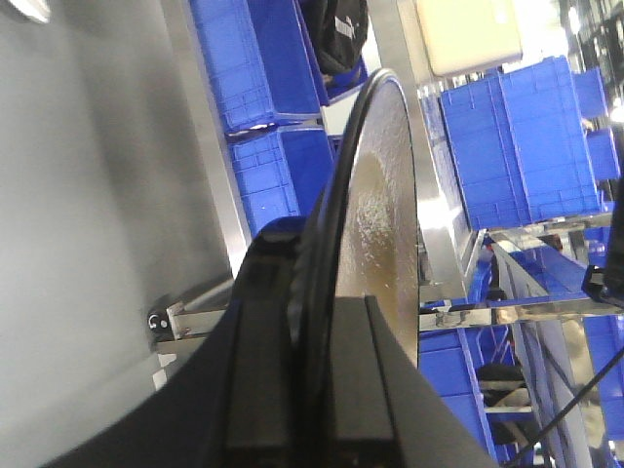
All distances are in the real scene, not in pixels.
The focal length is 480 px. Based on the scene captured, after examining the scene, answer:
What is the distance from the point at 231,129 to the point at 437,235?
52.3 centimetres

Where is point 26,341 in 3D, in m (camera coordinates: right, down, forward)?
(-0.600, 0.279, 1.065)

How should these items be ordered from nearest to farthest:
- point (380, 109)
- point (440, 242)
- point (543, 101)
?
1. point (380, 109)
2. point (440, 242)
3. point (543, 101)

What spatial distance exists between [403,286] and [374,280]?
35 millimetres

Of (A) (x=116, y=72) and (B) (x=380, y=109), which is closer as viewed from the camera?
(B) (x=380, y=109)

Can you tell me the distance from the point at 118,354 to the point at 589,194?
1.299m

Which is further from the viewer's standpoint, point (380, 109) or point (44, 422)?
point (44, 422)

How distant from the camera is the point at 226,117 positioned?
111.8 centimetres

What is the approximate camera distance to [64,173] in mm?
1245

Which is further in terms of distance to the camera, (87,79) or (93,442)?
(87,79)

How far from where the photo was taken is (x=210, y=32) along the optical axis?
1118 millimetres

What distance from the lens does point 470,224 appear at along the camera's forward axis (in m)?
1.373

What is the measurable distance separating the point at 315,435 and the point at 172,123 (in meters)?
1.704

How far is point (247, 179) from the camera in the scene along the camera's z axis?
4.004 feet

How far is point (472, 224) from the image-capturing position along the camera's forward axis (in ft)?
4.530

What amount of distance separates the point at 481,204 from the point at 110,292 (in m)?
1.050

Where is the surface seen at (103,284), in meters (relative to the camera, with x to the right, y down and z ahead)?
(-0.523, 0.185, 1.286)

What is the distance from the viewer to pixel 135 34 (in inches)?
63.85

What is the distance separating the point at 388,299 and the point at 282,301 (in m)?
0.138

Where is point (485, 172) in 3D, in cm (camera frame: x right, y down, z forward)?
(51.2, -11.8, 134.9)

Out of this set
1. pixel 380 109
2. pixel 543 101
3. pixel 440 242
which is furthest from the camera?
pixel 543 101

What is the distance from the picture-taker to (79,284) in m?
1.216

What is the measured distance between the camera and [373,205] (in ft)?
0.728
